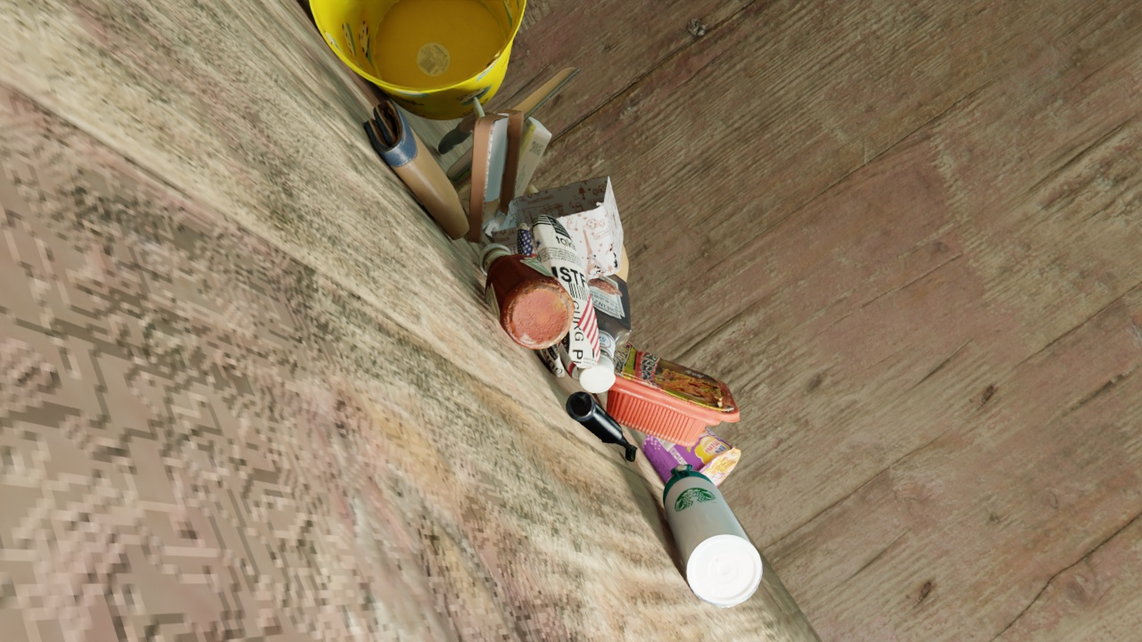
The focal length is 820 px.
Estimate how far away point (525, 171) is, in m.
1.089
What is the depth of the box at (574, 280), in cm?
80.9
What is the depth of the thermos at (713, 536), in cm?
82.5
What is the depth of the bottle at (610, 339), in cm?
89.4
